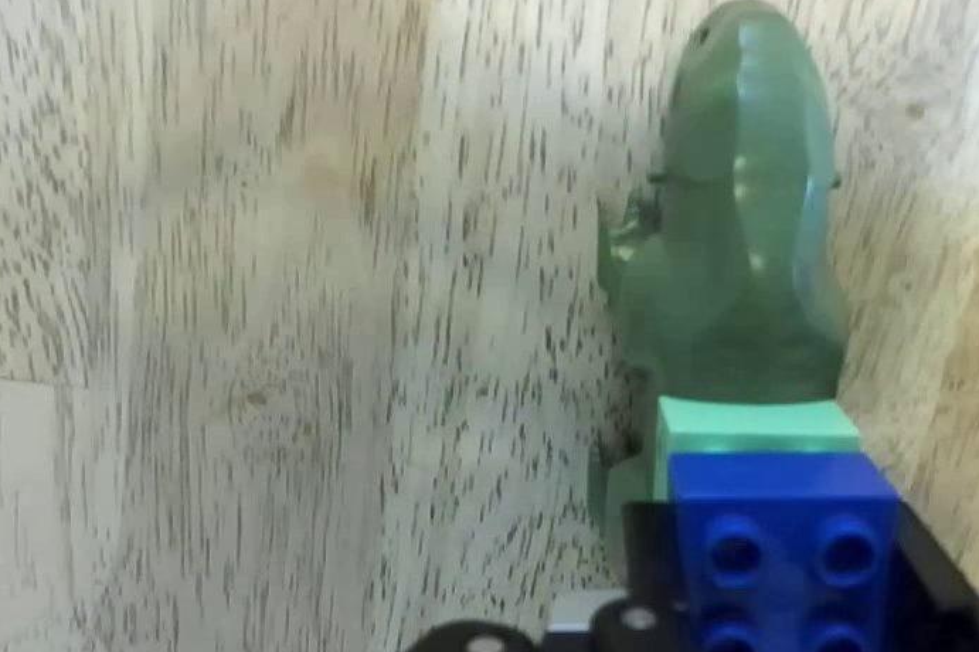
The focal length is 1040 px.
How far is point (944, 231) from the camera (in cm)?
23.3
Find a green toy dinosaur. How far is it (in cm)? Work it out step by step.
Location: (711, 261)
Edge pixels: (703, 21), (729, 402)
Apparent span = √((729 − 703)² + (402 − 21)²) = 382 px
Real span ≈ 6.9 cm
Depth = focal length × real span / apparent span = 1040 × 6.9 / 382 = 18.8 cm
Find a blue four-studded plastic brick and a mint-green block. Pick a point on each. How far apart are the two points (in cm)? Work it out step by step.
Blue four-studded plastic brick: pixel (787, 516), depth ≈ 14.7 cm
Mint-green block: pixel (706, 427), depth ≈ 17.3 cm
Difference in the image plane ≈ 1.6 cm
Depth difference = 17.3 − 14.7 = 2.6 cm
Total distance = √(difference in the image plane² + depth difference²) = √(1.6² + 2.6²) = 3.1 cm
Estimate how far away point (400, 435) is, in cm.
23.8
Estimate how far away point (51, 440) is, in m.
0.230
